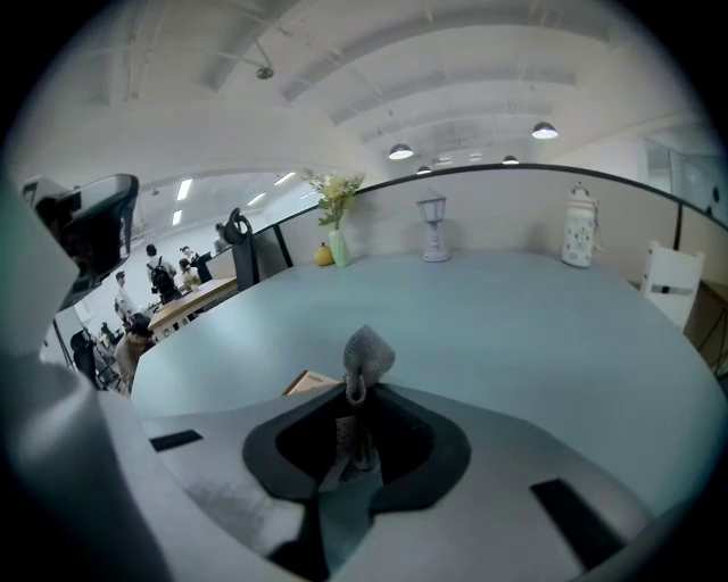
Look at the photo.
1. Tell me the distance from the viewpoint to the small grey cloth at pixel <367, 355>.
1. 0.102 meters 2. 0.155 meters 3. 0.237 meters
1. 0.102 meters
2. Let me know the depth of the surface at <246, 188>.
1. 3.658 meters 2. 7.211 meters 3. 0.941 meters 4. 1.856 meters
1. 3.658 meters
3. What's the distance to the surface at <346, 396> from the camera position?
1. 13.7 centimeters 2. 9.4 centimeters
2. 9.4 centimeters
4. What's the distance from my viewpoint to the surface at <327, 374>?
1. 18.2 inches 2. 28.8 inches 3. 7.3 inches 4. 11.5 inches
3. 7.3 inches
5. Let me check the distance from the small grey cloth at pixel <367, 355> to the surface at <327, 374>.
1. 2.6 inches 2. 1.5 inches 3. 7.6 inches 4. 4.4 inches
4. 4.4 inches
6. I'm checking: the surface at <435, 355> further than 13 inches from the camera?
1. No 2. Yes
1. No
